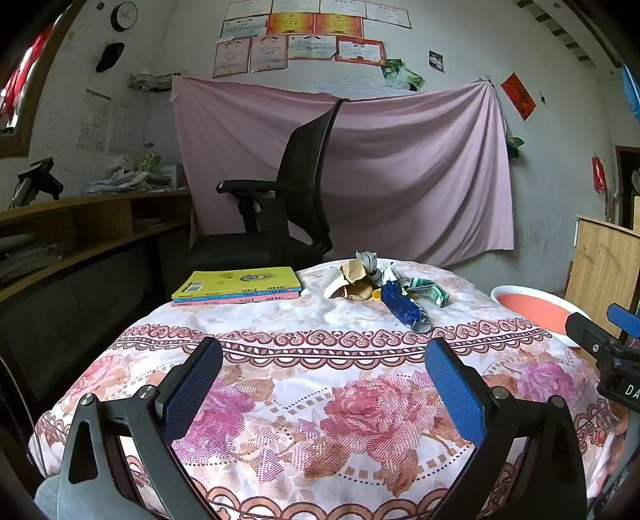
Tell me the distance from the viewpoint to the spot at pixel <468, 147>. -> Roughly 109.2 centimetres from the viewpoint.
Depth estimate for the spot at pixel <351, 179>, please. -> Roughly 109.6 centimetres.
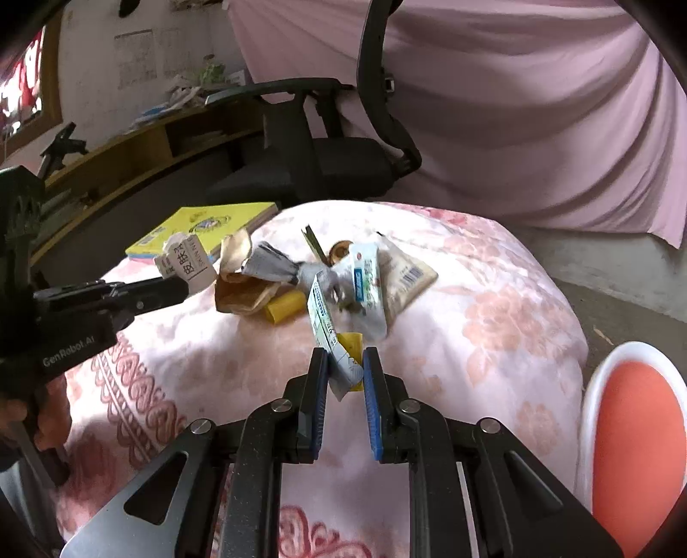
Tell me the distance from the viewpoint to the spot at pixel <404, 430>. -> Roughly 7.0 centimetres from the viewpoint.
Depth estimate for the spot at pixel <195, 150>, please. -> Roughly 67.5 centimetres.
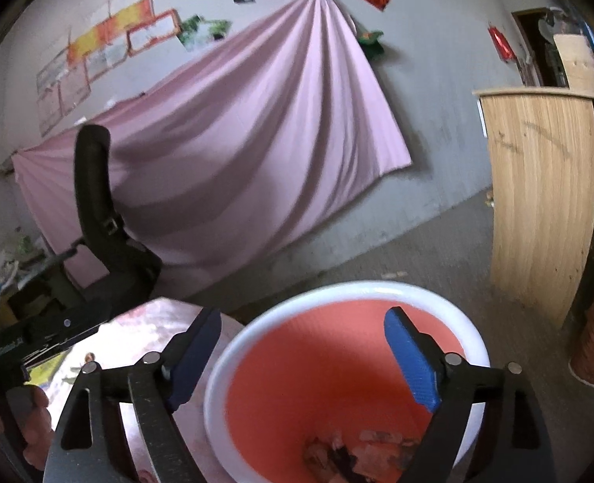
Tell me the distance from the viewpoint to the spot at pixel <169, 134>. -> Roughly 82.8 centimetres from the viewpoint.
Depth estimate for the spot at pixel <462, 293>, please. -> Roughly 77.9 centimetres.
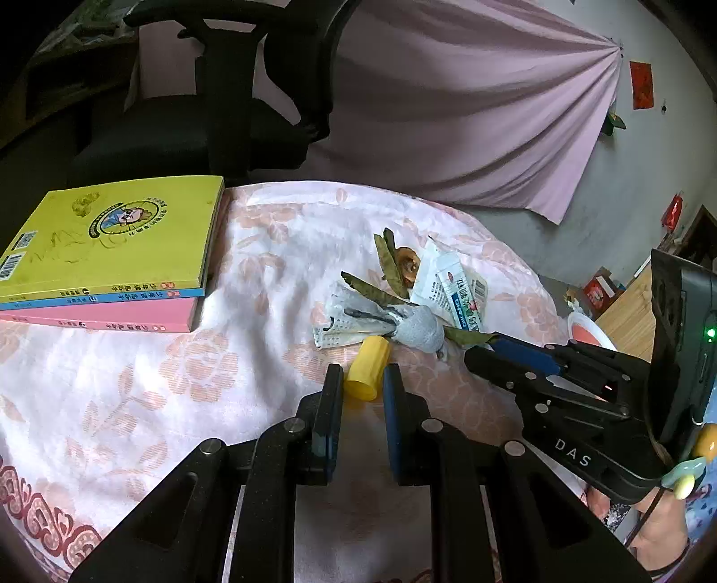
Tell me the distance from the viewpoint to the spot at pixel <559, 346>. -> Roughly 15.3 centimetres from the viewpoint.
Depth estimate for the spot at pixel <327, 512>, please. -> Roughly 7.8 centimetres.
